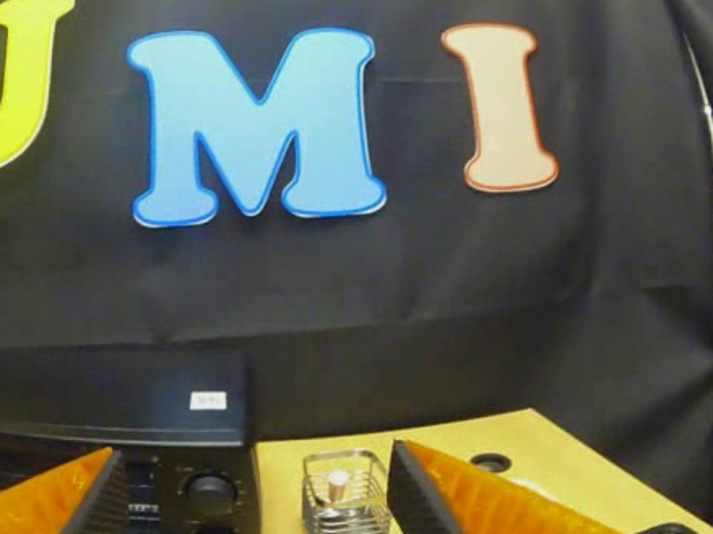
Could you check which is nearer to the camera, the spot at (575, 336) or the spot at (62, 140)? the spot at (62, 140)
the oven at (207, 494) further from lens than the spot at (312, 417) no
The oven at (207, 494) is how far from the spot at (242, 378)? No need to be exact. 15 centimetres
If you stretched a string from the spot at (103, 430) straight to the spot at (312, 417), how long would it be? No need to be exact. 44 centimetres
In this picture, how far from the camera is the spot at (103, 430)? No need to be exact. 33 centimetres
